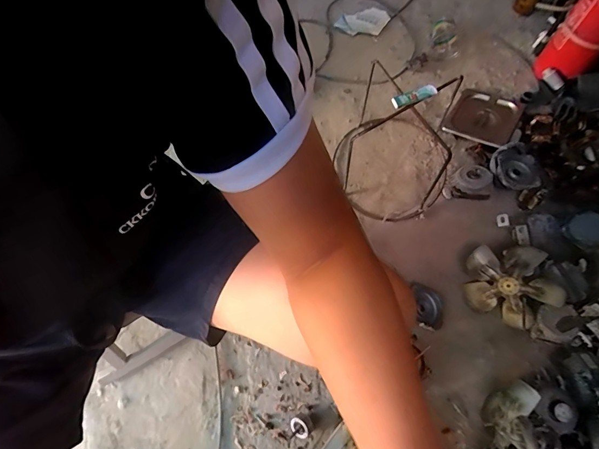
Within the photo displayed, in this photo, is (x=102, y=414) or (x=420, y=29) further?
(x=420, y=29)

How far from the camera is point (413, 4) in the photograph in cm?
110.6

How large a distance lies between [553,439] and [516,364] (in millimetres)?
139

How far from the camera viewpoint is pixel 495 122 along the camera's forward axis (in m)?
0.892

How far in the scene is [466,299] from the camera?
79.5 cm

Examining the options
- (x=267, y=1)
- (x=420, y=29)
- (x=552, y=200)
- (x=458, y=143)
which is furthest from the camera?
(x=420, y=29)

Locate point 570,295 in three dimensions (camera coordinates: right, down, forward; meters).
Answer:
(0.530, 0.139, 0.703)

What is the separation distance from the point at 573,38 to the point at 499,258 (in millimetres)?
523

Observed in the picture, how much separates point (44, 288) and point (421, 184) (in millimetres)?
798

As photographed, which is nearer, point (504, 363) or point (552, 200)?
point (504, 363)

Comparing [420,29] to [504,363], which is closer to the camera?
[504,363]

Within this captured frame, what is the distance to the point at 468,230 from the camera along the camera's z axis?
82.4cm

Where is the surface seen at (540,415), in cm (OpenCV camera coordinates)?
(44.3, 35.1, 65.8)

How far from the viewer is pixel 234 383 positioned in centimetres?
76.2

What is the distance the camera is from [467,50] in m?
0.990

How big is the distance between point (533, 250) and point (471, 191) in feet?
0.634

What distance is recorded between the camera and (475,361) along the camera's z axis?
0.746 meters

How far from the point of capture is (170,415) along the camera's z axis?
74.7 cm

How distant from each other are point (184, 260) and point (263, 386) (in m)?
0.489

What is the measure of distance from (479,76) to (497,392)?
0.788 m

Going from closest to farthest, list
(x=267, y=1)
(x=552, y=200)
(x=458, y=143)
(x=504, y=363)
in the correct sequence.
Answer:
(x=267, y=1) → (x=504, y=363) → (x=552, y=200) → (x=458, y=143)

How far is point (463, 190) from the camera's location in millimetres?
846

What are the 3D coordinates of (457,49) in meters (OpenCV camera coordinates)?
(0.419, -0.465, 0.961)
